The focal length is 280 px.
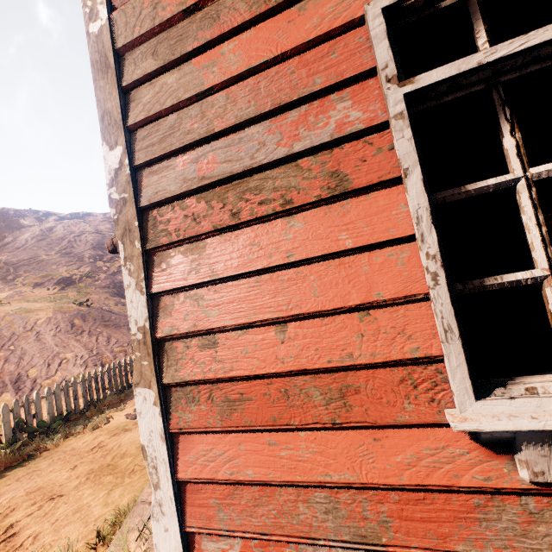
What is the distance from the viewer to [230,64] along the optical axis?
122cm

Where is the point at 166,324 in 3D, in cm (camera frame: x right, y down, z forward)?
(-52, 23, 130)

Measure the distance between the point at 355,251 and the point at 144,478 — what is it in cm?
441

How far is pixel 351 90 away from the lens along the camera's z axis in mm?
1066

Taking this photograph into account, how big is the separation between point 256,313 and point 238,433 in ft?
1.72

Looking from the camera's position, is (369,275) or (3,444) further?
(3,444)

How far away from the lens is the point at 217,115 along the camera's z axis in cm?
124

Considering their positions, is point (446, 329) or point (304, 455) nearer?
point (446, 329)

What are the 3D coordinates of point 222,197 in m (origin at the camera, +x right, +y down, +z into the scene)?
(-0.24, -0.35, 1.23)

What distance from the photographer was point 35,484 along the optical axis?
13.4 ft

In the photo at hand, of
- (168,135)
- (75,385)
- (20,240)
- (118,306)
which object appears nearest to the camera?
(168,135)

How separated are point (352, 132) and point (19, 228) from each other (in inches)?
1877

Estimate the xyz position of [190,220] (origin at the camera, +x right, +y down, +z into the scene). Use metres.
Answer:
(-0.40, -0.26, 1.27)

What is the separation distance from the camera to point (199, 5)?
1.29 metres

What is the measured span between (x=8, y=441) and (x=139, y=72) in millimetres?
7641

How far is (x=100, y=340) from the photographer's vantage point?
1237 centimetres

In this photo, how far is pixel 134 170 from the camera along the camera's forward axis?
4.56 feet

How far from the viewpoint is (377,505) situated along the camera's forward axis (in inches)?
39.2

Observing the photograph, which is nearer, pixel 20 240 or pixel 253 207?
pixel 253 207

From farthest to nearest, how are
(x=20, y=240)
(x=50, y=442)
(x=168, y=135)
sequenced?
(x=20, y=240) → (x=50, y=442) → (x=168, y=135)

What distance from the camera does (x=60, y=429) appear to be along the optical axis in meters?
6.20

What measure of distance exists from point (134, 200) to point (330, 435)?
53.6 inches

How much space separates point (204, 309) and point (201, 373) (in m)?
0.28
